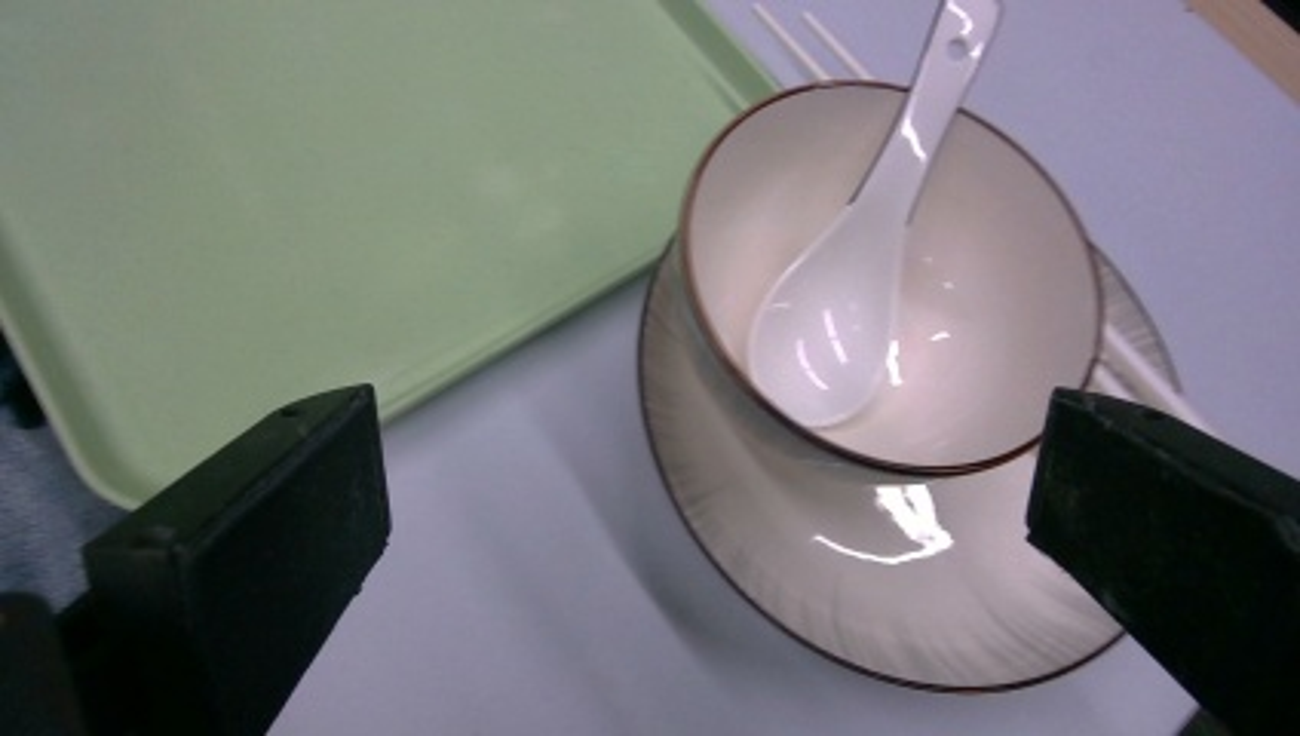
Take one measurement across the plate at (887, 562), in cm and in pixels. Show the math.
Actual size ~ 15.2 cm
Edge pixels: (640, 391), (1100, 650)
Size in pixels = sqrt((1100 - 640)**2 + (650 - 391)**2) = 528 px
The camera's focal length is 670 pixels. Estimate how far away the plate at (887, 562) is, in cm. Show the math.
Distance from the camera = focal length * actual size / size in pixels = 670 * 15.2 / 528 = 19.3 cm
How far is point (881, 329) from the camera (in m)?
0.21
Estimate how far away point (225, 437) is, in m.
0.20
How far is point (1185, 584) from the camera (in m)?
0.07
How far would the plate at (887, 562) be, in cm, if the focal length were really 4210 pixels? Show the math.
Distance from the camera = focal length * actual size / size in pixels = 4210 * 15.2 / 528 = 121.2 cm
